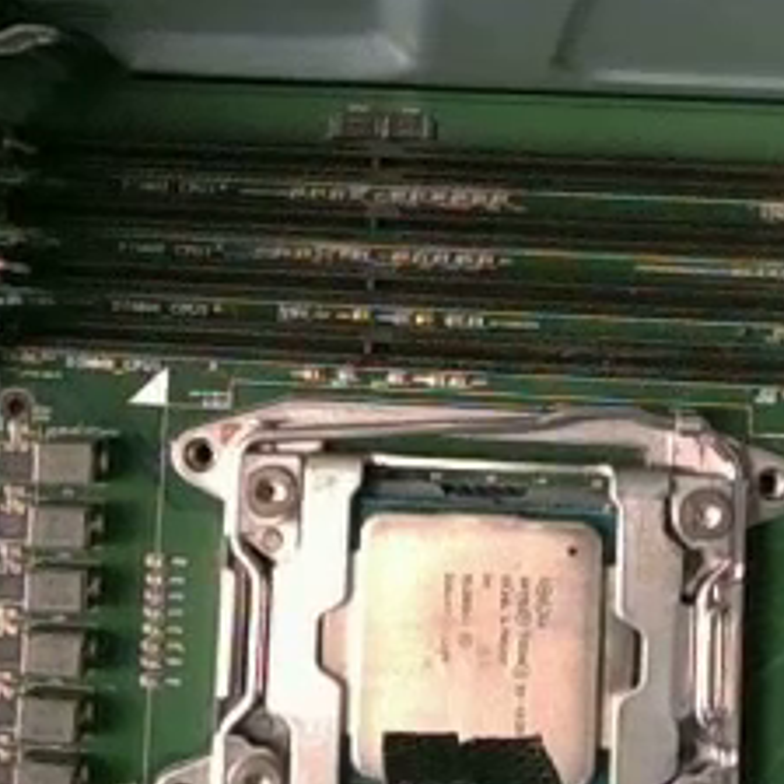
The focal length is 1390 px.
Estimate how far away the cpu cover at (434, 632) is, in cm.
22.1
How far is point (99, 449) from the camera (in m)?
0.230
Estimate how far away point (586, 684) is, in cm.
21.6
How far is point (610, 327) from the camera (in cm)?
22.8
